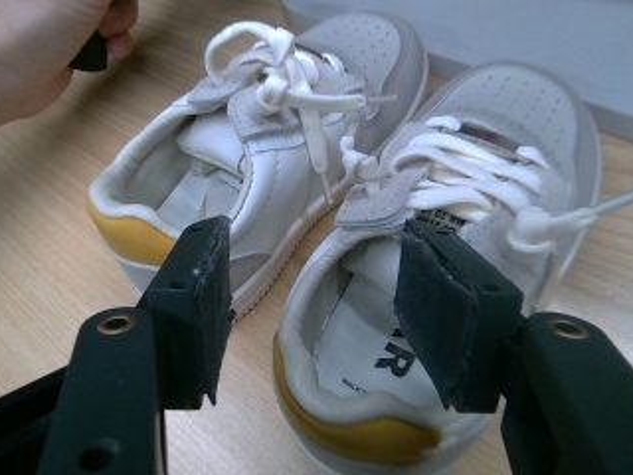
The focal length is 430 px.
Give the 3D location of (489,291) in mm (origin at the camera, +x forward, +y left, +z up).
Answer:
(72, -28, -9)

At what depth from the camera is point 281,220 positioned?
0.145 metres

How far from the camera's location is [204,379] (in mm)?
75

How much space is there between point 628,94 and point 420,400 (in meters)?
0.153

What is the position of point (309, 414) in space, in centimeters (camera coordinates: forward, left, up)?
(10.9, 0.2, -4.5)

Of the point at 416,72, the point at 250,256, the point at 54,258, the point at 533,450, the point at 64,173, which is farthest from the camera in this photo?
the point at 64,173

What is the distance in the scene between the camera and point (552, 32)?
0.667ft

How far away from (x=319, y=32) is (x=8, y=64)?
14.4cm

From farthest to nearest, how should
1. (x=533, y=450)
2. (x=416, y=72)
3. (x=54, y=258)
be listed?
(x=54, y=258) > (x=416, y=72) > (x=533, y=450)

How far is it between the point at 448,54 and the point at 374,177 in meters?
0.112

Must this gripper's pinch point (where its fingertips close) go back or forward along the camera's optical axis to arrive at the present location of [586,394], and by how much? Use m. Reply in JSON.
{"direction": "back", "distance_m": 0.056}

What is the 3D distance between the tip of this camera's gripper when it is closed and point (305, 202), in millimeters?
47

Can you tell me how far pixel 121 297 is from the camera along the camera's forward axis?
190 millimetres

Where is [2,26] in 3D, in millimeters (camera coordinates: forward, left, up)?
(180, 140, 95)

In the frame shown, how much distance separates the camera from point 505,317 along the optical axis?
0.234 feet

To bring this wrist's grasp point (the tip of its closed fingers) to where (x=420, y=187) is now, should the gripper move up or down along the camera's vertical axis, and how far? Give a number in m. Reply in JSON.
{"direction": "up", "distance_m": 0.021}

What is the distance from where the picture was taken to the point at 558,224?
0.104m

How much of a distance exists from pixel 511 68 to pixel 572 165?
0.145ft

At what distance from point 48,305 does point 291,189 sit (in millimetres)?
141

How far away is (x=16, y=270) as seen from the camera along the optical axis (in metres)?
0.206

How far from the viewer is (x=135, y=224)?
0.125 meters

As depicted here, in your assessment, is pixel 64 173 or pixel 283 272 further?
pixel 64 173

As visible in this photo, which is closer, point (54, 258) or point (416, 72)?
point (416, 72)

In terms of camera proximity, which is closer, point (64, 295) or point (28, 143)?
point (64, 295)

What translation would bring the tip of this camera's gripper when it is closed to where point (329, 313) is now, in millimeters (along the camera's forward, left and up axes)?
(35, -5, -20)

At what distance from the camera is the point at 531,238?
10.4cm

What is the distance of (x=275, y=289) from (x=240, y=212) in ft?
0.197
